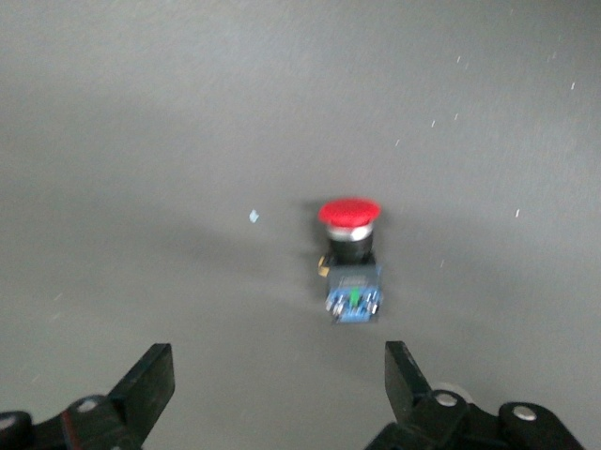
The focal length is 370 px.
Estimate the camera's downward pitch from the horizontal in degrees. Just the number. 74
